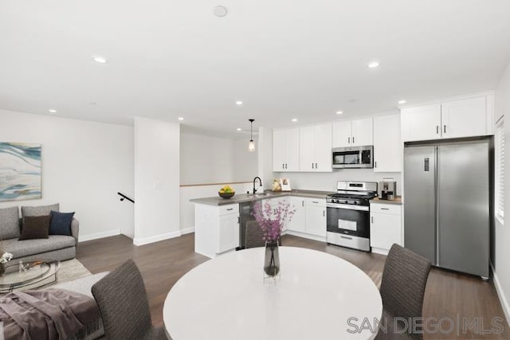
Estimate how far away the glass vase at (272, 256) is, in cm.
152.1
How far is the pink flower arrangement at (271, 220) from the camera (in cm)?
151.9
